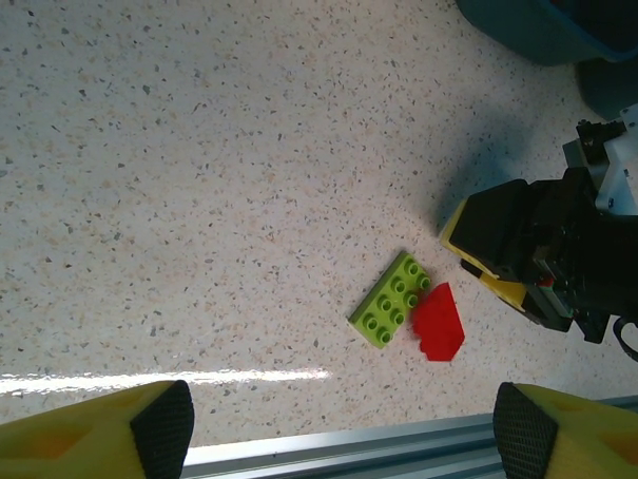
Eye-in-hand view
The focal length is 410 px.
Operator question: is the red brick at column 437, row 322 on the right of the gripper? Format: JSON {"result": true}
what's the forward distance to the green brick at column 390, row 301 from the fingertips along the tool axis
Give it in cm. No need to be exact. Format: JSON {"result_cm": 17}
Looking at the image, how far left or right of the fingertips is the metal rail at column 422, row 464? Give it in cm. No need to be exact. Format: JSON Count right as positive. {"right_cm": 7}
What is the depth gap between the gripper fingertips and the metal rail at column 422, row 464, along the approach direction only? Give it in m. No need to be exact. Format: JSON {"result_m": 0.16}
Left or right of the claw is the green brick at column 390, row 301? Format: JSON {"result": "right"}
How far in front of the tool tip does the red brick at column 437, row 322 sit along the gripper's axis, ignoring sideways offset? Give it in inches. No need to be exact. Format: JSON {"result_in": 7}
